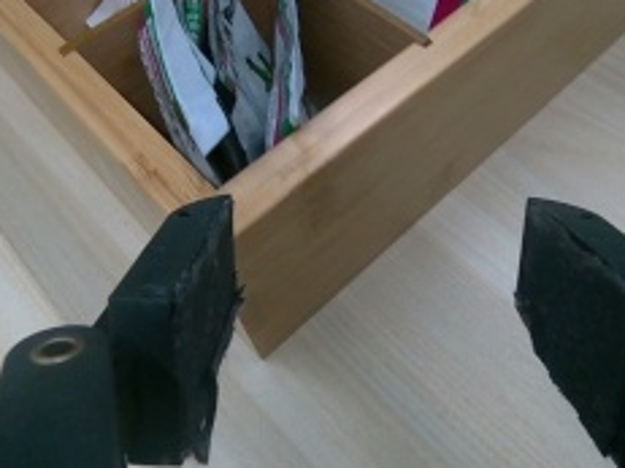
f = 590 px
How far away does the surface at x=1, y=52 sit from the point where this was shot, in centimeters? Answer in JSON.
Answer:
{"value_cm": 21}
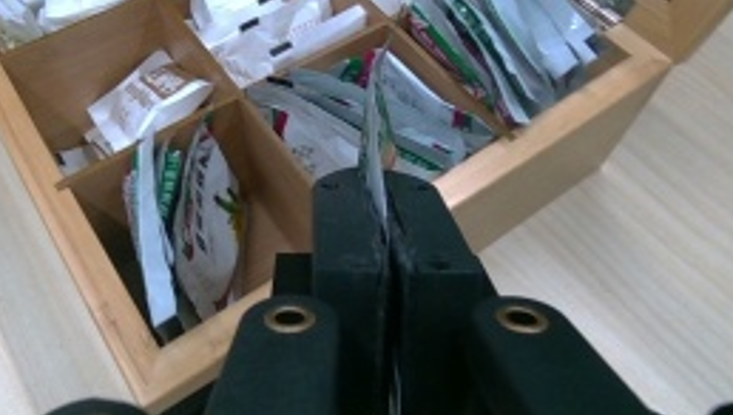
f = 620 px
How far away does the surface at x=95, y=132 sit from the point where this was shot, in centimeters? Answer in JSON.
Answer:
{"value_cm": 27}
